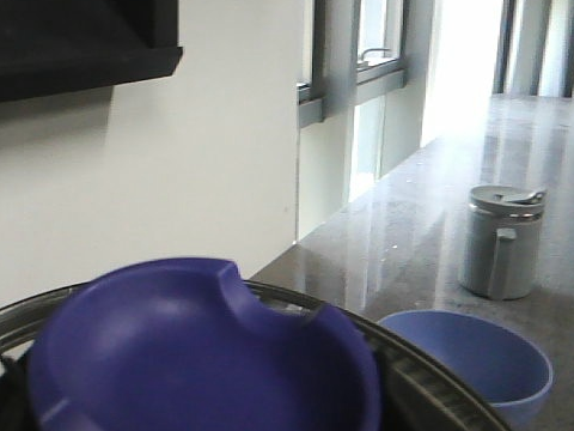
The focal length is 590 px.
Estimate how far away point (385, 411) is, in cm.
10.4
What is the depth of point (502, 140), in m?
1.467
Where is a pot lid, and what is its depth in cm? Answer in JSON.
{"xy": [203, 390], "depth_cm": 11.1}
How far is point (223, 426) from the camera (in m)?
0.104
